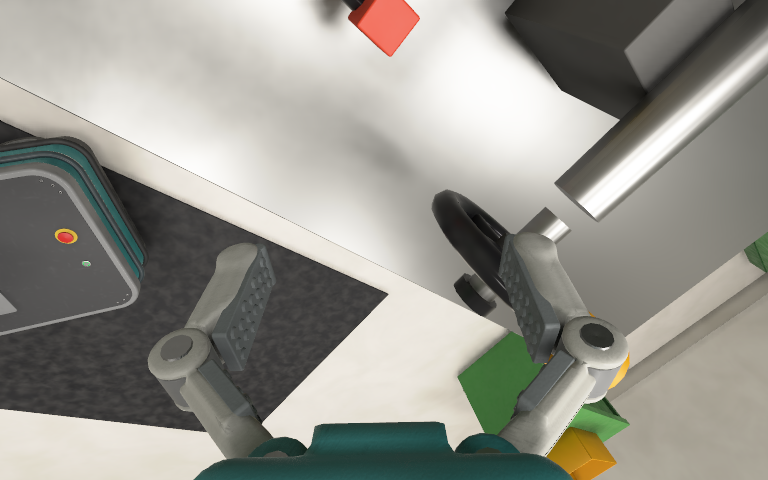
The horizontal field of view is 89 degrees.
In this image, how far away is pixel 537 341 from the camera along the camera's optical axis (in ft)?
0.30

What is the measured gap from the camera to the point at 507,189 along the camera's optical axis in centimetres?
59.0

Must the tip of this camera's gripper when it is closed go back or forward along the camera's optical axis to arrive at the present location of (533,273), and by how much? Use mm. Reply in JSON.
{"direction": "back", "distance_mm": 20}

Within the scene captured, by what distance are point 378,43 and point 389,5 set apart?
2.5 cm

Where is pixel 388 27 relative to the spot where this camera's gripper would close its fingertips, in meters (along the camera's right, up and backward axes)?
(0.003, 0.160, -0.165)

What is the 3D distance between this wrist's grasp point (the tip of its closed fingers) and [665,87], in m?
0.32

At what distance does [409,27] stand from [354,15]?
42mm

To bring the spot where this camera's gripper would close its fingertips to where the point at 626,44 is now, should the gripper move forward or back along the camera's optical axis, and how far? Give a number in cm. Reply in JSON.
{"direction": "forward", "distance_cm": 17.7}

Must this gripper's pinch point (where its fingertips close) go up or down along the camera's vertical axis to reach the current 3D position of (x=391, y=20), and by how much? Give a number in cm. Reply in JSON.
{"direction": "up", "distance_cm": 16.4}

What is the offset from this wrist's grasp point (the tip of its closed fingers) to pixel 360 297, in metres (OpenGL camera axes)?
(-0.113, -0.271, -1.753)

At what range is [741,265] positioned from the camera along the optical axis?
9.230 feet

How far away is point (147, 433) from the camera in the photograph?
2.06 metres

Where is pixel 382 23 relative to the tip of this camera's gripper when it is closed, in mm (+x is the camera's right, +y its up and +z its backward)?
(-1, 161, -163)

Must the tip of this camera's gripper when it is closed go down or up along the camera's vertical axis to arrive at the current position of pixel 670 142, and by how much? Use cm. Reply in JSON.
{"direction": "up", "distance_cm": 8.1}

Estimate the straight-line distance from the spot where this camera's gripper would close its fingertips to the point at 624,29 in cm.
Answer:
31.1

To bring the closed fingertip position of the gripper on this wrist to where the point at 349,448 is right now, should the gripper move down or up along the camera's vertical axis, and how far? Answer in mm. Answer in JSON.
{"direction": "down", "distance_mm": 27}

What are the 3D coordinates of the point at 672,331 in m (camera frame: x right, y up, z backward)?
(2.339, -0.742, -3.170)

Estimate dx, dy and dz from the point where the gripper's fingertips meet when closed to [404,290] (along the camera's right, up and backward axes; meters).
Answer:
(0.102, -0.247, -1.830)

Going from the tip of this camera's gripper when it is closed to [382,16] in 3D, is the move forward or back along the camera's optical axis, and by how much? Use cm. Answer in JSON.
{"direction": "forward", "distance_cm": 16.0}

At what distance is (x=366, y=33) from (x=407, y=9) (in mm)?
34
